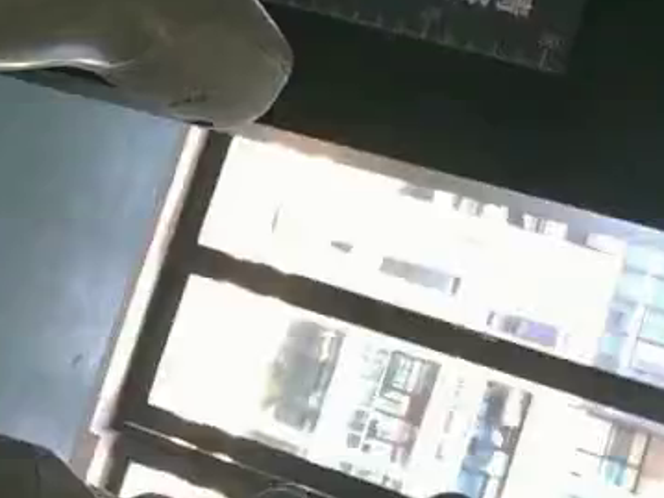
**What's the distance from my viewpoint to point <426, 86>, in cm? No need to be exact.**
Roughly 33 centimetres from the viewpoint.

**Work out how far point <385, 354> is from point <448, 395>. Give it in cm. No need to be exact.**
Roughly 23 centimetres in a straight line.

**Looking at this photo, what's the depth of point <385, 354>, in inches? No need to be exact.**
About 99 inches.

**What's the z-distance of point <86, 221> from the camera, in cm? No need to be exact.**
About 64 centimetres.

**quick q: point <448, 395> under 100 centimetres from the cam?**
No

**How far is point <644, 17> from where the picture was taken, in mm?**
Maybe 319 millimetres.

